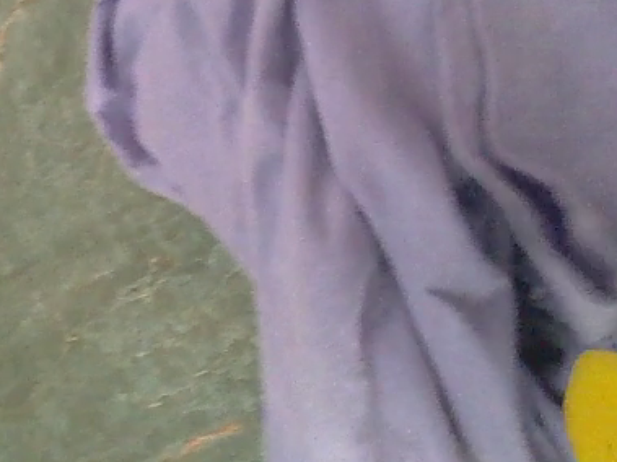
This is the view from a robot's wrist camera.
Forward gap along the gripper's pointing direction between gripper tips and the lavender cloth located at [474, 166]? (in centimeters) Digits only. 11.0
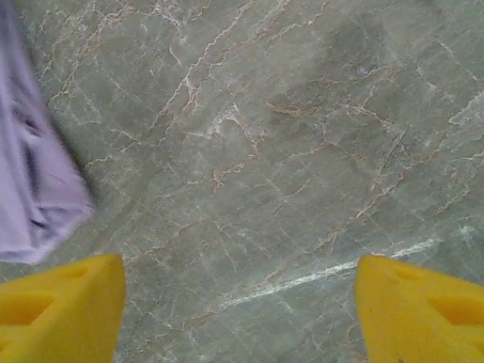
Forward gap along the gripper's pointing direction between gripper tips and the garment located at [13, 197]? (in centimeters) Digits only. 13.4
